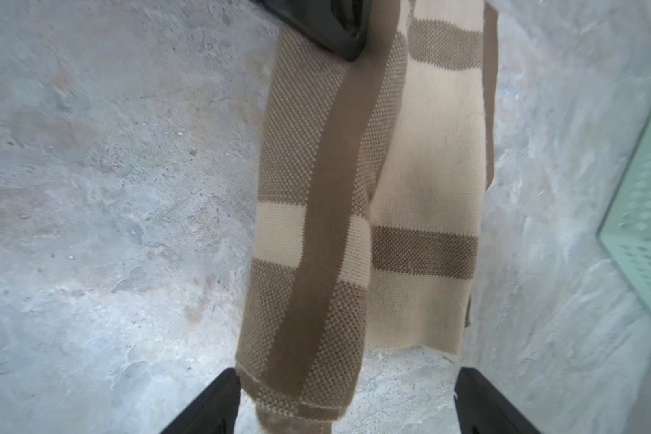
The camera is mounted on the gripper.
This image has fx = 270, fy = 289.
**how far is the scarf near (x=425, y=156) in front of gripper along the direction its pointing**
Looks like 15.5 centimetres.

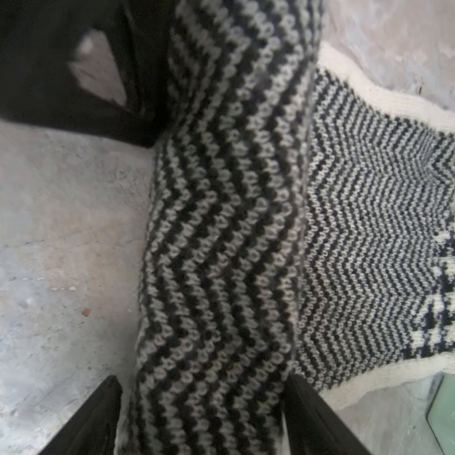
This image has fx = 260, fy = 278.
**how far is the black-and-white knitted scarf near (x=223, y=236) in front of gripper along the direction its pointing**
Looks like 2.0 centimetres.

